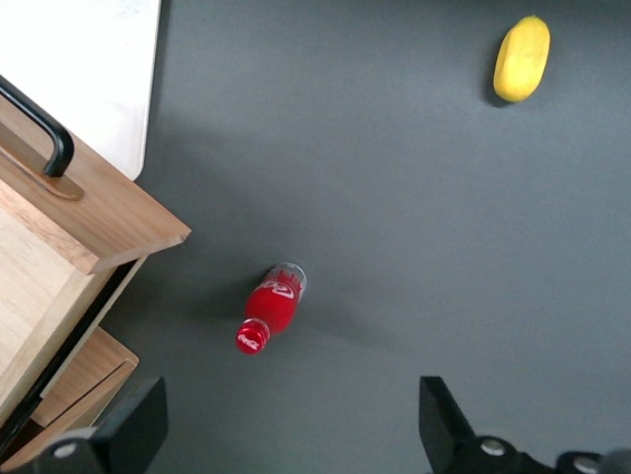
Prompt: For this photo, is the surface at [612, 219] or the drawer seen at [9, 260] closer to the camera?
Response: Going with the drawer seen at [9, 260].

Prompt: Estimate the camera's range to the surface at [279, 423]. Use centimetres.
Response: About 61.7 centimetres from the camera.

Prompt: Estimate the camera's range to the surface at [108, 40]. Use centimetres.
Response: Depth: 53.5 centimetres.

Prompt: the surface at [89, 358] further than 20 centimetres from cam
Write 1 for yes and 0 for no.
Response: 1

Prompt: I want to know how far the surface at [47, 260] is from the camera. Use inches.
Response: Roughly 14.5 inches.

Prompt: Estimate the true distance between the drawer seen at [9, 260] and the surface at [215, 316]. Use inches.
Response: Roughly 10.7 inches.

